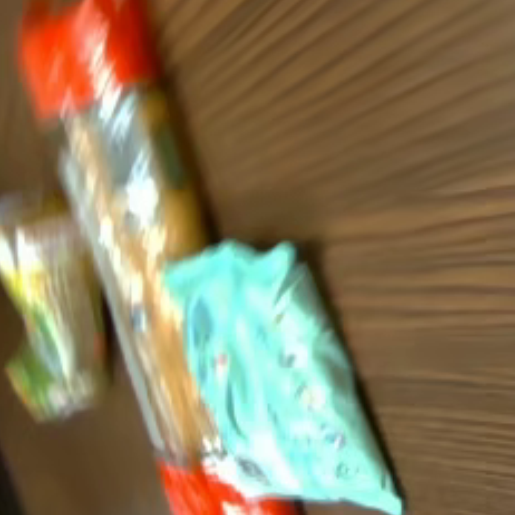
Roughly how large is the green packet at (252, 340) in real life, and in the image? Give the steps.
True span ≈ 12.2 cm
Edges: (218, 244), (311, 500)
Span in the image = √((311 - 218)² + (500 - 244)²) = 272 px
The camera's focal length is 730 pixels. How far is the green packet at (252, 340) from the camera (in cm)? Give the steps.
Depth = focal length · true span / span in the image = 730 · 12.2 / 272 = 32.7 cm
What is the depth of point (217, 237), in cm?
35.5
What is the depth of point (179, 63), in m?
0.34
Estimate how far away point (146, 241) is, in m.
0.34
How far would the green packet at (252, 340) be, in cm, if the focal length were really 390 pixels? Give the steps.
Depth = focal length · true span / span in the image = 390 · 12.2 / 272 = 17.5 cm
